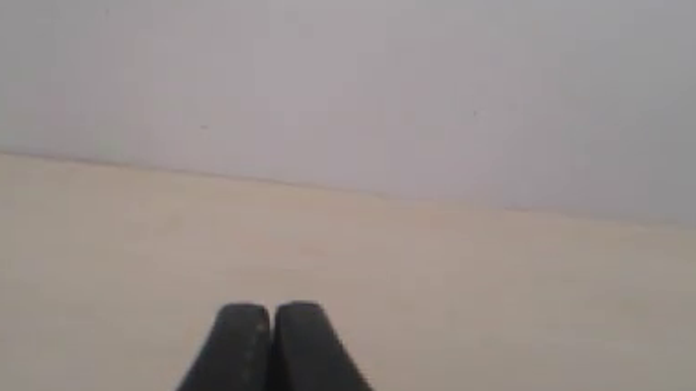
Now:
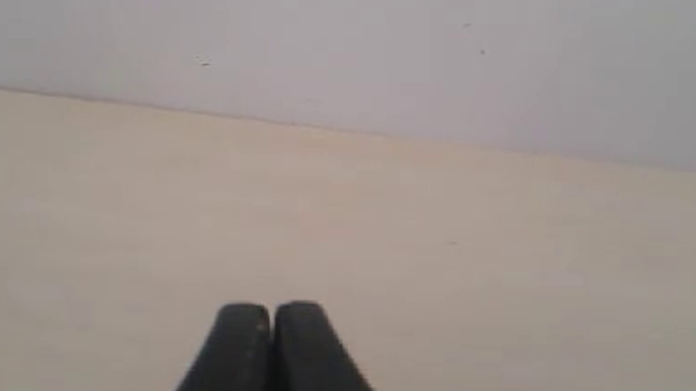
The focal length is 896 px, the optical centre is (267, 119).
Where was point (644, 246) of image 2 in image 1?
[643, 304]
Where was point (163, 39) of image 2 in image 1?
[165, 103]
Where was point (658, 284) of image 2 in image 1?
[658, 344]
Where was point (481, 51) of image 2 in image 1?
[478, 112]
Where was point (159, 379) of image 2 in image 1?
out of view
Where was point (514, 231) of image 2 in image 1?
[514, 291]
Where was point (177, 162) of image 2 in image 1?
[180, 225]
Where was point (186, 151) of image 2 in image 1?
[189, 214]
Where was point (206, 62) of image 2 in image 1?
[208, 125]
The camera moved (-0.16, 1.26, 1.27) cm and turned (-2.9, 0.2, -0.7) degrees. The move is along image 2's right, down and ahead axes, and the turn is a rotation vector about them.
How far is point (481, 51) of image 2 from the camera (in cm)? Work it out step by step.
Match in image 1: (478, 112)
Lens distortion: small
With the camera's turn undone = (478, 112) rotated by (2.9, -0.2, 0.7) degrees = (475, 69)
Disparity in y = 69 - 51 = 18 px
Pixels from centre = 69 - 119 = -50 px
Depth = (focal length × move down - pixels from centre × move ahead) / disparity = (896 × 1.26 - (-50) × 1.27) / 18 = (1128.96 - (-63.5)) / 18 = 1192.46 / 18 = 66.2 cm
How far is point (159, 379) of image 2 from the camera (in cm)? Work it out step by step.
Match in image 1: out of view, so can't triangulate
Depth ≈ 44.6 cm
